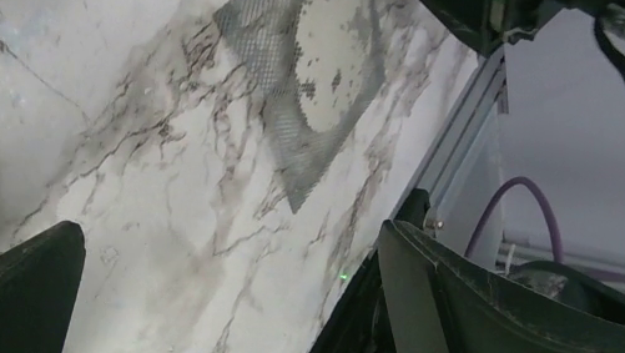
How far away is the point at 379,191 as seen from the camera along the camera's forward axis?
39.0 centimetres

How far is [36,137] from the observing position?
0.163 m

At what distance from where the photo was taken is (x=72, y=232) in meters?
0.134

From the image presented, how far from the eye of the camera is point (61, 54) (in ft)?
0.544

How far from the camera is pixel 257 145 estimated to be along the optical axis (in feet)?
0.854

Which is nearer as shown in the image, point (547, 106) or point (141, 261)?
point (141, 261)

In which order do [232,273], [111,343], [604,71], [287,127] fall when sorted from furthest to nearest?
[604,71] → [287,127] → [232,273] → [111,343]

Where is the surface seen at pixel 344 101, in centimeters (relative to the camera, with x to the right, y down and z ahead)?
(1.8, -4.3, 31.2)

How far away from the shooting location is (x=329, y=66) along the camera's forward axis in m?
0.293

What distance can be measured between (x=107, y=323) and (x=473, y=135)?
0.426 m

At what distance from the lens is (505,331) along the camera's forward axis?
0.080 m

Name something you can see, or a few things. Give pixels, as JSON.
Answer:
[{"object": "mesh", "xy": [312, 59]}]

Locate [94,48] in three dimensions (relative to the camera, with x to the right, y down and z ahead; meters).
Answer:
(-0.074, -0.044, 0.176)

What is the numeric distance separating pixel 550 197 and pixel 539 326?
0.640m

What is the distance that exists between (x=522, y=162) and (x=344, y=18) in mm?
425

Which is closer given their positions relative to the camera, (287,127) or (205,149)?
(205,149)

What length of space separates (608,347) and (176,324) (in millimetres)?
195

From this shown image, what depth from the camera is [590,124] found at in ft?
1.907
